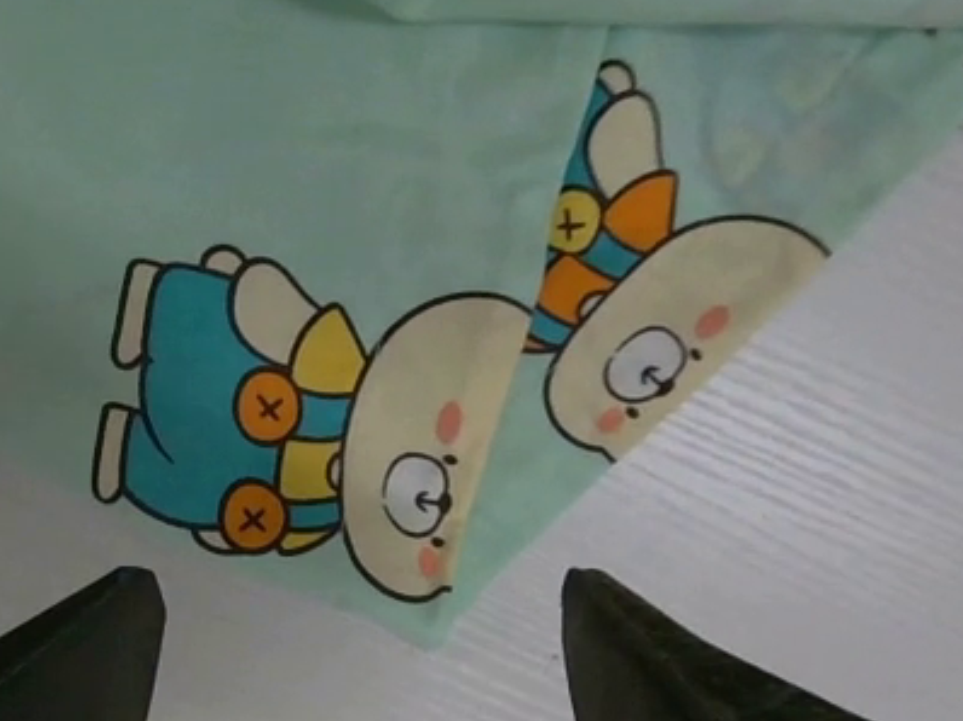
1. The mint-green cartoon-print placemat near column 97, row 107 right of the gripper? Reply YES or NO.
NO
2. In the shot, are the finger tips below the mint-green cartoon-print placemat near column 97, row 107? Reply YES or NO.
YES
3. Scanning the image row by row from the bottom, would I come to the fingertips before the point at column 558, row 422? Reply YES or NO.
YES
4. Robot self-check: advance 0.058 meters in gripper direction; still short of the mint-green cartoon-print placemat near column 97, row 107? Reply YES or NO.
YES
